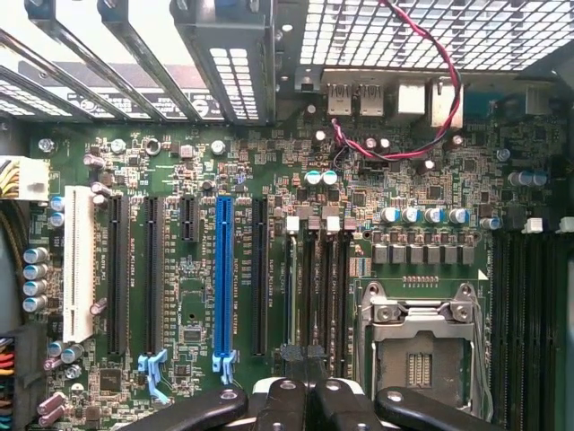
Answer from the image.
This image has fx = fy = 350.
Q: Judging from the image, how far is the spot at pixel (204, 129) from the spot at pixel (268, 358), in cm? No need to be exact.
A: 14
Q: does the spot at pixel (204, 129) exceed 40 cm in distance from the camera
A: no
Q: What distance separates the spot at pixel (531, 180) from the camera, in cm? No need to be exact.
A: 21
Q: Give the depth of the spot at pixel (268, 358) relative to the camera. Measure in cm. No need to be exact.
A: 21
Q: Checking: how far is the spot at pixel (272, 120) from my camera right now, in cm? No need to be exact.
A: 20
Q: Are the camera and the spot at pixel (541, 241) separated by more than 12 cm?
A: yes
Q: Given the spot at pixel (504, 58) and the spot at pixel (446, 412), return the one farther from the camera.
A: spot at pixel (504, 58)
